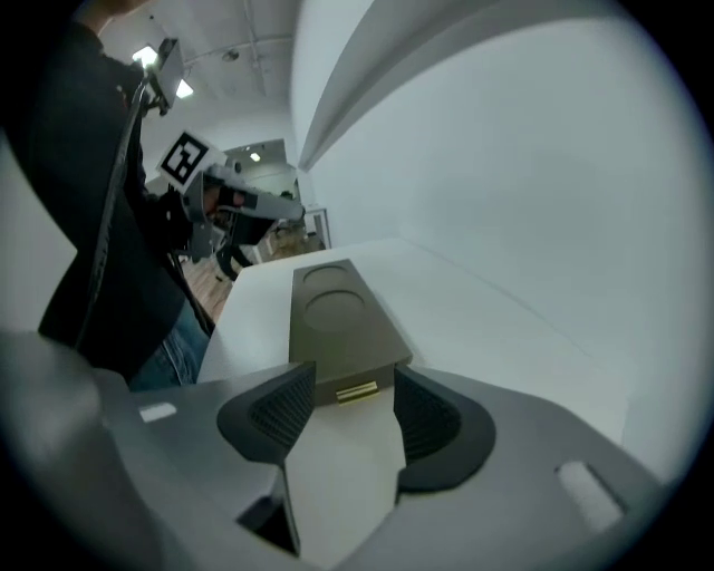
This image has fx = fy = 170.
Looking at the surface at (356, 235) and the small gold packet located at (357, 389), the one further back is the surface at (356, 235).
When the surface at (394, 292) and the tray located at (334, 323) are compared by distance to the camera, the closer is the tray located at (334, 323).
In this image, the surface at (491, 323) is behind the surface at (306, 325) by roughly 0.047 m.
Of the surface at (508, 331) and the surface at (447, 232), the shallower in depth is the surface at (508, 331).
From the viewpoint of this photo, the surface at (463, 298) is 0.307 m away.
